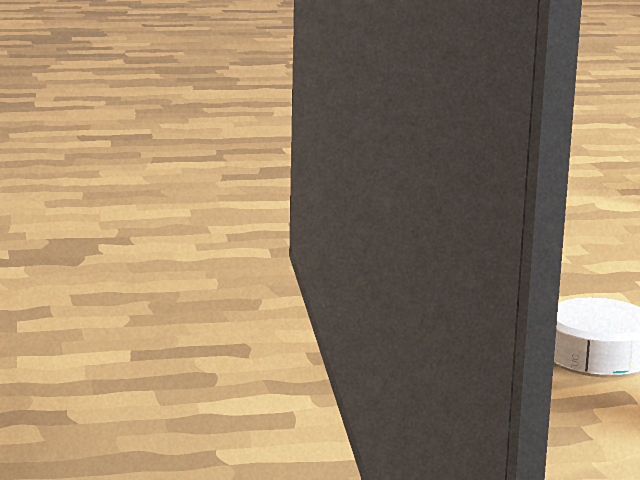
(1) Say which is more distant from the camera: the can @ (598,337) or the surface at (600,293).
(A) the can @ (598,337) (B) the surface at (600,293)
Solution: (B)
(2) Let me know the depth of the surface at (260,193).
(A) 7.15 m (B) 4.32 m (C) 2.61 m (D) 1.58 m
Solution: (D)
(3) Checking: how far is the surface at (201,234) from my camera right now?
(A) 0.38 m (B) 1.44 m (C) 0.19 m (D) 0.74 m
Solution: (B)
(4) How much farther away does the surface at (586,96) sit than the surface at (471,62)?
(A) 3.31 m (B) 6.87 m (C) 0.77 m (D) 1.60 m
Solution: (D)
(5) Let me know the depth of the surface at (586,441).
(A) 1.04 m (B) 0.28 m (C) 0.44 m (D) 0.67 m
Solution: (A)
